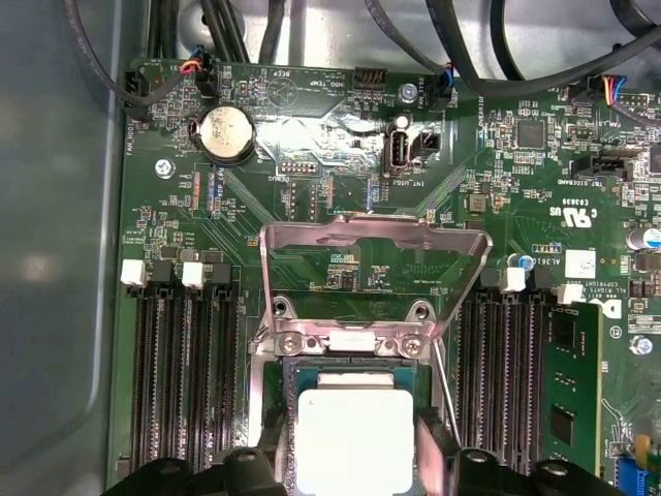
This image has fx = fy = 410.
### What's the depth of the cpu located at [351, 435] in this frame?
About 0.147 meters.

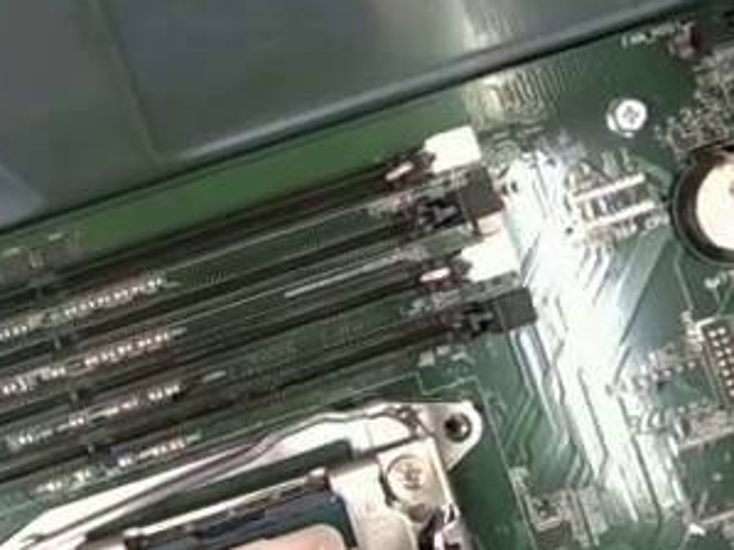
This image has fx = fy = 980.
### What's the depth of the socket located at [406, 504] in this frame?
About 0.184 meters.

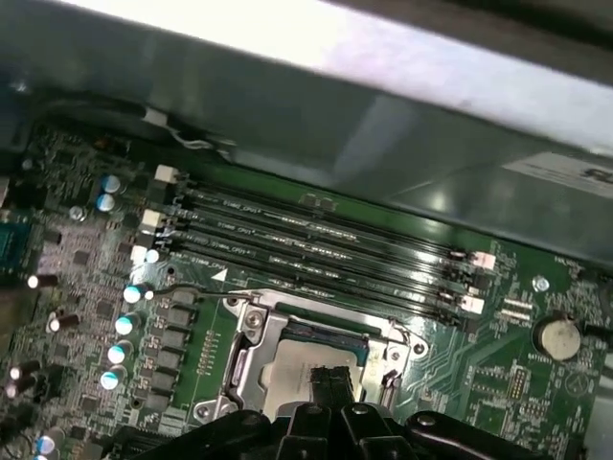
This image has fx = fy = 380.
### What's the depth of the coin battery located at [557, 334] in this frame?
About 0.184 meters.

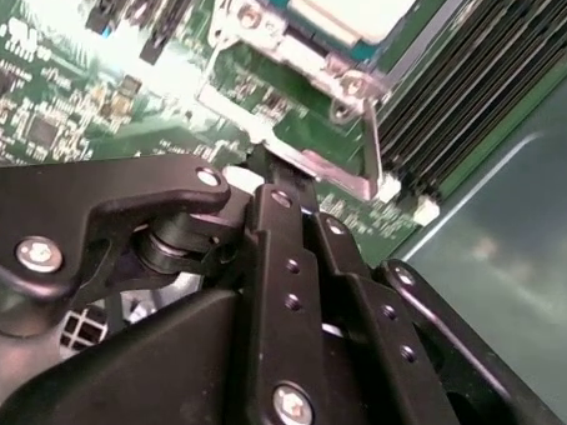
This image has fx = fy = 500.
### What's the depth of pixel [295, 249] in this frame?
About 0.102 meters.

